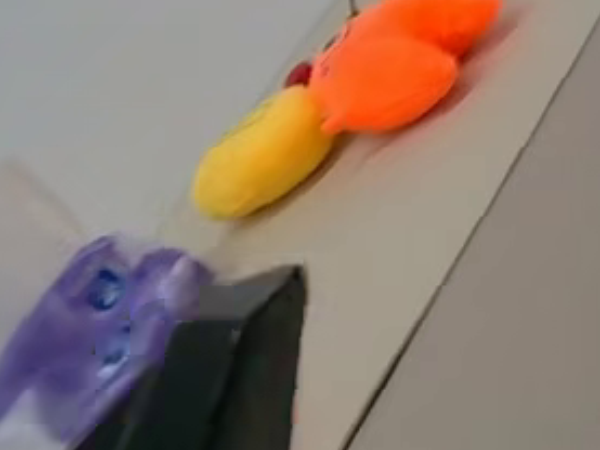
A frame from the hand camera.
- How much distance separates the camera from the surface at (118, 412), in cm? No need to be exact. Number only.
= 7
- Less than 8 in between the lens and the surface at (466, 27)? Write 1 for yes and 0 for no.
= 0
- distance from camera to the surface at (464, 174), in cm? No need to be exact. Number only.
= 35
